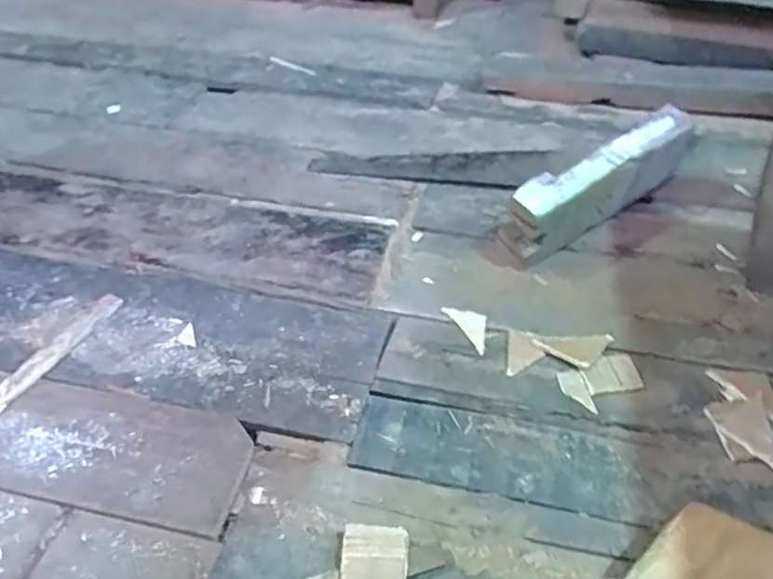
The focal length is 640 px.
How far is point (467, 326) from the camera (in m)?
0.816
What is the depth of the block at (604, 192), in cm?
93.2
